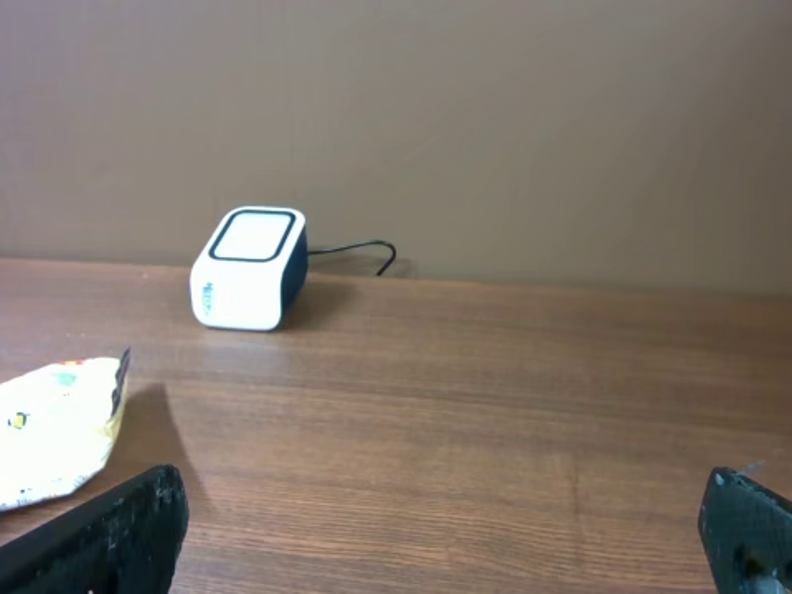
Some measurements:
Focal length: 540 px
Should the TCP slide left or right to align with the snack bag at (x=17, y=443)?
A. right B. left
B
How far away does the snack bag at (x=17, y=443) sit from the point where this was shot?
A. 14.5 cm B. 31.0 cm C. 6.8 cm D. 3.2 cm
B
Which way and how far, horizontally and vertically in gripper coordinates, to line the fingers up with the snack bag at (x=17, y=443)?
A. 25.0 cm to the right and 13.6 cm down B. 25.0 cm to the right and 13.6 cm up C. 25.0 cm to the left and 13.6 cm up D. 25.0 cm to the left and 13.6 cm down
D
